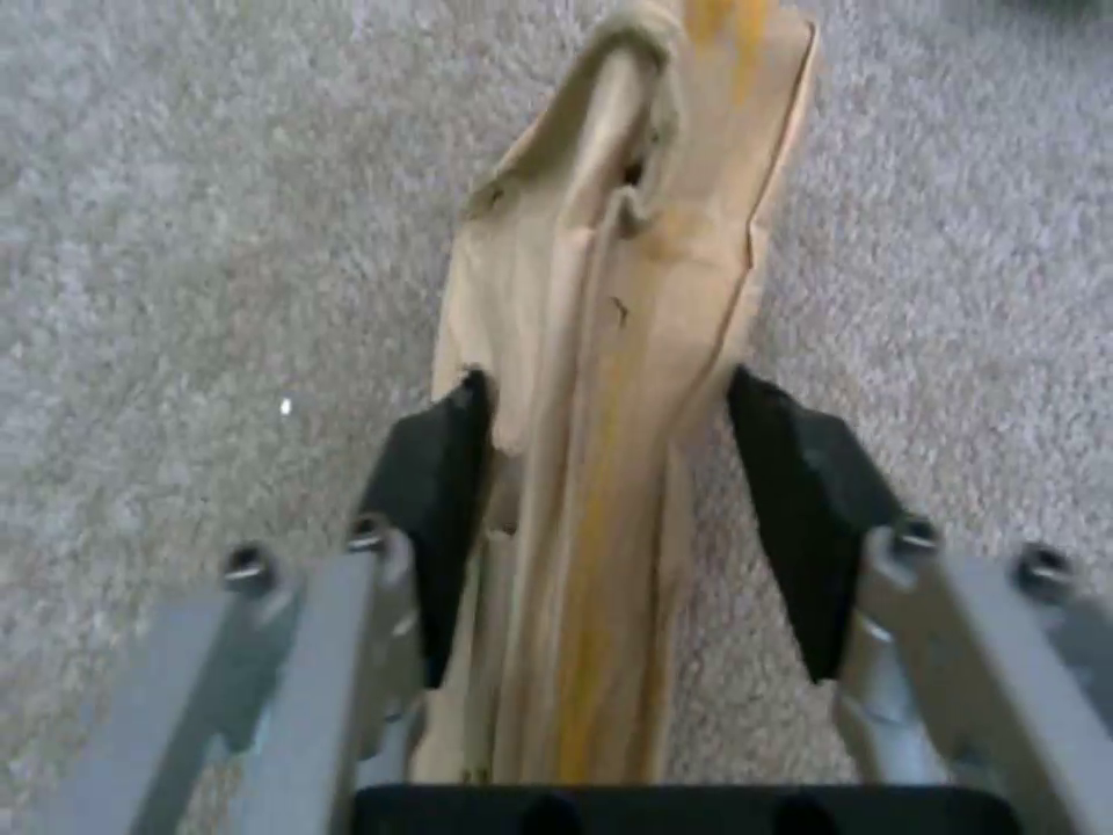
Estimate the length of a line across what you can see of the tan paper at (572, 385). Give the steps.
Actual size: about 6.5 cm
Edges: (436, 356), (706, 415)
Apparent size = sqrt((706 - 436)^2 + (415 - 356)^2) = 276 px
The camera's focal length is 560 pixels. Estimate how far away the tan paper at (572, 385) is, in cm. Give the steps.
Depth = focal length * actual size / apparent size = 560 * 6.5 / 276 = 13.2 cm
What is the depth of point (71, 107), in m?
0.136
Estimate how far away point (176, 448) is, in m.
0.129
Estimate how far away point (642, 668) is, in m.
0.122
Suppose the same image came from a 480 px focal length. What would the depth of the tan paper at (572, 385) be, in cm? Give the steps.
Depth = focal length * actual size / apparent size = 480 * 6.5 / 276 = 11.3 cm
